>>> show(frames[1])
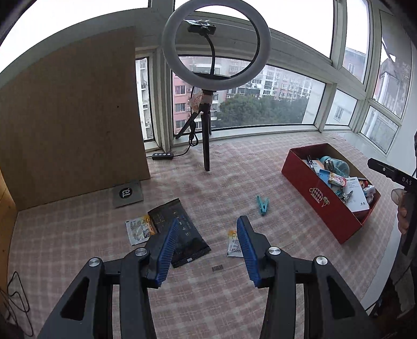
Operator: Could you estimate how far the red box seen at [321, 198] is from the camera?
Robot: Close to 349 millimeters.
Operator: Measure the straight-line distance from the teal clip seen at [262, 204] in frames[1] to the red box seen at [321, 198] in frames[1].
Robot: I get 166 millimeters.
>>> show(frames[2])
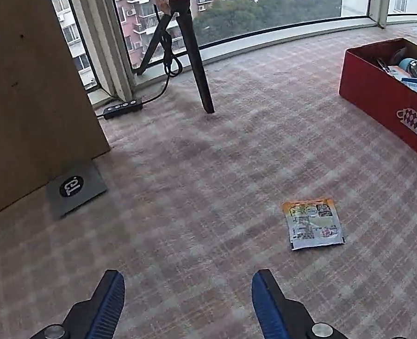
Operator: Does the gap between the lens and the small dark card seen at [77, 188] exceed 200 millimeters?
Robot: Yes
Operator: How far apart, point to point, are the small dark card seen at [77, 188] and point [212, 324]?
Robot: Close to 245 millimeters.
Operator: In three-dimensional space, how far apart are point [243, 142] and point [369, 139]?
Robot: Straight line: 196 millimeters.
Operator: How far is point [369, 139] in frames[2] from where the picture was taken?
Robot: Approximately 381 millimeters.
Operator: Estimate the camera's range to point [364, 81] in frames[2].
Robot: That's 398 millimeters.
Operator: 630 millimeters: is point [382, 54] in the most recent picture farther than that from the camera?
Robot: No
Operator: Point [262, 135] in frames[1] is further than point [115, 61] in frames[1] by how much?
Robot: Point [262, 135] in frames[1] is 417 millimeters farther back.
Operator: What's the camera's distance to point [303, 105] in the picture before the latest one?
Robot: Close to 729 millimeters.
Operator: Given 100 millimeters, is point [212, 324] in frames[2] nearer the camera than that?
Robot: No
